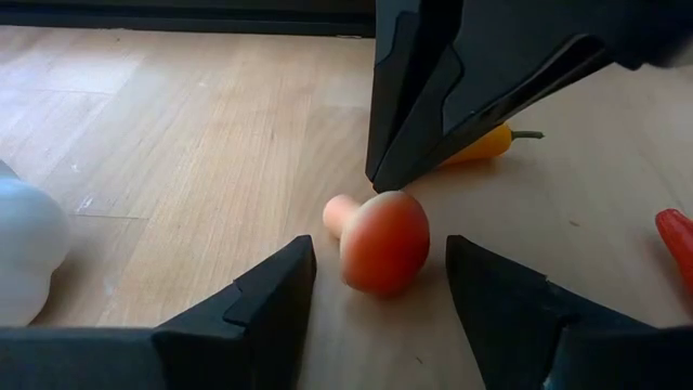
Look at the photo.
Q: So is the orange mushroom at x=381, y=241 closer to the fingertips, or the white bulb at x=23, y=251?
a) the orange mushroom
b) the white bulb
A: a) the orange mushroom
